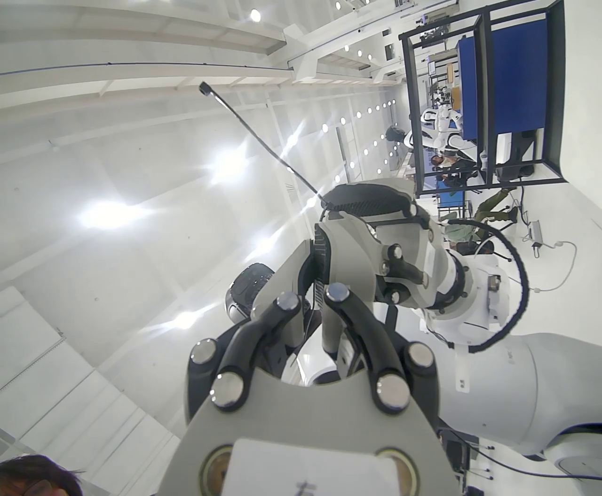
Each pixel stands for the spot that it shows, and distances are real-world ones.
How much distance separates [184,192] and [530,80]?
5136 mm

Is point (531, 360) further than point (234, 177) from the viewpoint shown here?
No

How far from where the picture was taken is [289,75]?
18.805 ft

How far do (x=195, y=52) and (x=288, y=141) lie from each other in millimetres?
2846

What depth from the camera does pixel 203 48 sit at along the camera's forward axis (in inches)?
175.35

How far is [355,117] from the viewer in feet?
27.062

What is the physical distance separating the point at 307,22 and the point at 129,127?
5.565 meters

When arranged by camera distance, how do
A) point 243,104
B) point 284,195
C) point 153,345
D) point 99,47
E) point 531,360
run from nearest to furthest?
1. point 531,360
2. point 99,47
3. point 153,345
4. point 243,104
5. point 284,195

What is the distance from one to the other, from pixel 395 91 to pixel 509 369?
1073.4 centimetres

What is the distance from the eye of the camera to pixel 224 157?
5.127m

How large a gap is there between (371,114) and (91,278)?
984.9 cm

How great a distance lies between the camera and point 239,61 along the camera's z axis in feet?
16.811

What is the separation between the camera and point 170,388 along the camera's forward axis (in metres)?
4.470

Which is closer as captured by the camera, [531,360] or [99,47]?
[531,360]

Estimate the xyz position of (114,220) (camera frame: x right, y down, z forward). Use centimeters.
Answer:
(-348.3, -31.6, 366.8)

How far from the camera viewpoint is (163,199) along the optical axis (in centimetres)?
427.5

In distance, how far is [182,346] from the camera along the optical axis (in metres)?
4.659

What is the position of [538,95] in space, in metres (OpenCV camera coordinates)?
(1.270, -0.813, 1.194)

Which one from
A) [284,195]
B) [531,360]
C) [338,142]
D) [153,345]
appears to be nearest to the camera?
[531,360]

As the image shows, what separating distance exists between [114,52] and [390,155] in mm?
8668

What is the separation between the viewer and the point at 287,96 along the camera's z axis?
20.225ft

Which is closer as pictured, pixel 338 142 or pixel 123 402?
pixel 123 402

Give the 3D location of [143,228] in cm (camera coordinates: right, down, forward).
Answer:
(-319.4, -18.1, 404.2)
